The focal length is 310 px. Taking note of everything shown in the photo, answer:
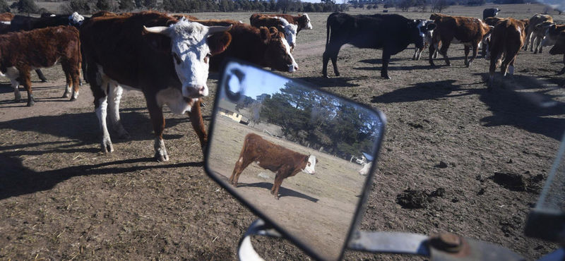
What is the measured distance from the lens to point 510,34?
8.53m

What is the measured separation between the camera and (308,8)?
245 ft

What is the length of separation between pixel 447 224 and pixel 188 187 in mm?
3121

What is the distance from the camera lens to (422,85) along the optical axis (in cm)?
999

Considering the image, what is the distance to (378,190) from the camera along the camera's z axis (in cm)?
401

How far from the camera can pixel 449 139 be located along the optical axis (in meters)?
5.75

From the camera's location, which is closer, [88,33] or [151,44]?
[151,44]

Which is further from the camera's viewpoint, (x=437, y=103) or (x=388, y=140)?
(x=437, y=103)

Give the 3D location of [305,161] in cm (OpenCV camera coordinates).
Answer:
(10, 14, 136)

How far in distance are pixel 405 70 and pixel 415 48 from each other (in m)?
3.32

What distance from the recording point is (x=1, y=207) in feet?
11.4

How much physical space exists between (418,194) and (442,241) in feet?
10.4

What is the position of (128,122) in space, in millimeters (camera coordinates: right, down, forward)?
(-3216, -169, 6398)

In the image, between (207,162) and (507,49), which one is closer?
(207,162)

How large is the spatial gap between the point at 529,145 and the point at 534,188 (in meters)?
1.80

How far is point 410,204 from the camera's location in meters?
3.67

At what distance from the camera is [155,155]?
475cm

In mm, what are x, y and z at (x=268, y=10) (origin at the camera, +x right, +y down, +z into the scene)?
(-3325, -27654, 70500)

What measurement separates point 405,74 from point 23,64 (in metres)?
11.7

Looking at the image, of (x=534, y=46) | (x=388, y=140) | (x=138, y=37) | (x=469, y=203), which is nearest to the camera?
(x=469, y=203)

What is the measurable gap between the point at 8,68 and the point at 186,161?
5936 millimetres

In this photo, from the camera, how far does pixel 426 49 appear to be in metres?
18.4

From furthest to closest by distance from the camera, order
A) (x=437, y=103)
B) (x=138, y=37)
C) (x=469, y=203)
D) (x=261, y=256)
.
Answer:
(x=437, y=103), (x=138, y=37), (x=469, y=203), (x=261, y=256)
